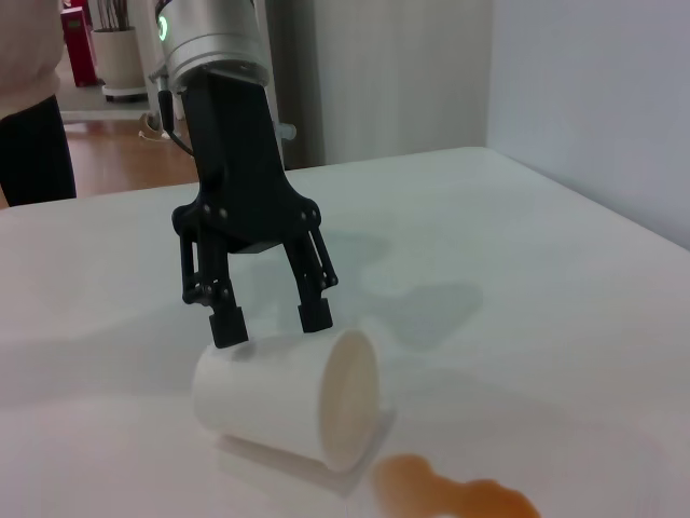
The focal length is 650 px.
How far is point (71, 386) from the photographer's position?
405 mm

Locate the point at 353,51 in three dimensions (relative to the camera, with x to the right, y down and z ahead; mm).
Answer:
(2, -458, 1432)

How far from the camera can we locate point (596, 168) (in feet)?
2.112

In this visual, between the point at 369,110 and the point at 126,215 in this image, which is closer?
the point at 126,215

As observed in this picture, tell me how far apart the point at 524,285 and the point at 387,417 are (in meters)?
0.192

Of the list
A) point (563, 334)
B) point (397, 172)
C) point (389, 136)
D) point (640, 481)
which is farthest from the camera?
point (389, 136)

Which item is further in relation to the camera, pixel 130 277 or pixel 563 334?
pixel 130 277

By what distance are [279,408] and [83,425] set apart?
0.445 ft

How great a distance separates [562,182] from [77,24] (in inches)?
114.68

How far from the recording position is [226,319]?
1.035 ft

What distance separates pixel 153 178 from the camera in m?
2.195

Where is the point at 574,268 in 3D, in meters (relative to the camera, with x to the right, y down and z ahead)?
(0.181, 0.006, 0.537)

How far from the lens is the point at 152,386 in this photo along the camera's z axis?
40.4cm

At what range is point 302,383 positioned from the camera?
0.306m

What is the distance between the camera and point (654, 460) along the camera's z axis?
344 mm

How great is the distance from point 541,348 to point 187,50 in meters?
0.286

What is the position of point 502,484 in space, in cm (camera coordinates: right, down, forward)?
(7.5, 11.2, 33.0)

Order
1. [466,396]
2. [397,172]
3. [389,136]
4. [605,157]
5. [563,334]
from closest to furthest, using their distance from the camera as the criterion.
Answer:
[466,396] → [563,334] → [605,157] → [397,172] → [389,136]

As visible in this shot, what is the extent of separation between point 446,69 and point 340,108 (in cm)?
55.2

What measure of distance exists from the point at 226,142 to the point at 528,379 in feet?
0.759

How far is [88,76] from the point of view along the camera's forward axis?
314.0cm

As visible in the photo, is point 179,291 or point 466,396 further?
point 179,291

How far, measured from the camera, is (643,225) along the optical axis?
0.603 meters
